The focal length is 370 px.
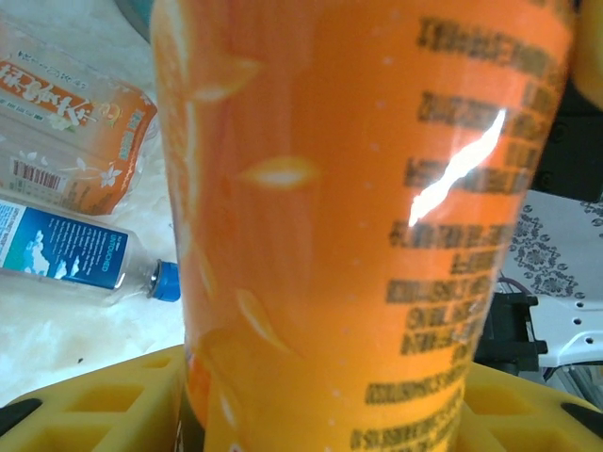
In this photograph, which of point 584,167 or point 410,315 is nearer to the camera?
point 410,315

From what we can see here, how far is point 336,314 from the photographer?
0.049 meters

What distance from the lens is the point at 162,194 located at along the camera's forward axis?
34.7cm

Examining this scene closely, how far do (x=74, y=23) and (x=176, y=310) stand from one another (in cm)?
29.3

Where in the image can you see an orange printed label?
[359, 188]

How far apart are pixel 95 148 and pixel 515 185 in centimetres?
25.8

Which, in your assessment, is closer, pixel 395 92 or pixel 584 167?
pixel 395 92

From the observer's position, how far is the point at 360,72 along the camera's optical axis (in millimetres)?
43

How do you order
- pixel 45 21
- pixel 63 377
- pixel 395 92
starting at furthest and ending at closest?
pixel 45 21
pixel 63 377
pixel 395 92

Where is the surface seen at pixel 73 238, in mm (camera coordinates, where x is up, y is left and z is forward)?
(-6, 143, 236)

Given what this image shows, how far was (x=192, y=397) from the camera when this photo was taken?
0.064m

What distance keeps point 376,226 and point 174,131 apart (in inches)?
1.37

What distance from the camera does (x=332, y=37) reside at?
1.67 inches

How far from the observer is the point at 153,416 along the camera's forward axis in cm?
6.1

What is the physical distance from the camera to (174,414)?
0.230 feet

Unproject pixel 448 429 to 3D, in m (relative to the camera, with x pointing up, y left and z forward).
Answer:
(-0.032, -0.025, 0.059)

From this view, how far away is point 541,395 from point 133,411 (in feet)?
0.234

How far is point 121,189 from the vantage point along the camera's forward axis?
0.261 metres
